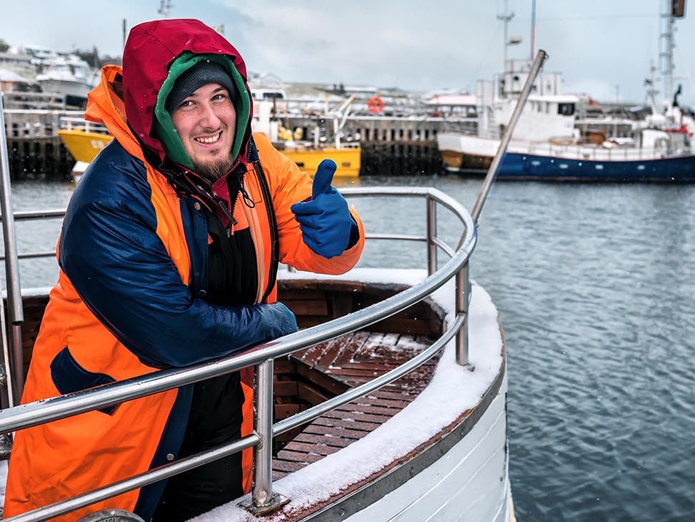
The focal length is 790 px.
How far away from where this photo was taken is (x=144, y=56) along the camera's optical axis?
2.06m

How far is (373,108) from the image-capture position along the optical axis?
1964 inches

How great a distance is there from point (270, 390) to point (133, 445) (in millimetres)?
439

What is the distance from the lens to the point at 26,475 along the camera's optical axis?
7.37 ft

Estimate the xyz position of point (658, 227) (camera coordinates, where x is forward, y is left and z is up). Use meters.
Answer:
(28.85, -11.40, 1.24)

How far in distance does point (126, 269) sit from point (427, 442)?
123 centimetres

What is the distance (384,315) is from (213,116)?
0.78 meters

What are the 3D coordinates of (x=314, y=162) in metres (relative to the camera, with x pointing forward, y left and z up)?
(38.71, 1.60, 4.80)

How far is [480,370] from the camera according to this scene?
11.3 ft

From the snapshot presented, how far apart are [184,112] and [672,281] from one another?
62.0ft

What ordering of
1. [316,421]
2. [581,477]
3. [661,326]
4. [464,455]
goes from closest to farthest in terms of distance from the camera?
1. [464,455]
2. [316,421]
3. [581,477]
4. [661,326]

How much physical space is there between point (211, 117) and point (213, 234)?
12.8 inches

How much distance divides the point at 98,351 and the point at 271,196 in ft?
2.46

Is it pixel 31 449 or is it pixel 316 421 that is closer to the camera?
pixel 31 449

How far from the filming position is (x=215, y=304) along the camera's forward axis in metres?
2.29

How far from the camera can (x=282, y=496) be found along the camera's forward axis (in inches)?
90.8

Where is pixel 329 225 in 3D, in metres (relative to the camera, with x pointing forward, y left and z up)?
(2.50, 0.06, 0.11)

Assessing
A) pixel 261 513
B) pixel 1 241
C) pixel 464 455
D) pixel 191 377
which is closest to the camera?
pixel 191 377

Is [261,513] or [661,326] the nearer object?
[261,513]

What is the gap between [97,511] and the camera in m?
1.99

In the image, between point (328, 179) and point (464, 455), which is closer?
point (328, 179)

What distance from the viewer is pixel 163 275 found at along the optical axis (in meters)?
2.07

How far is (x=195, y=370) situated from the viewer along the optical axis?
1.87 meters
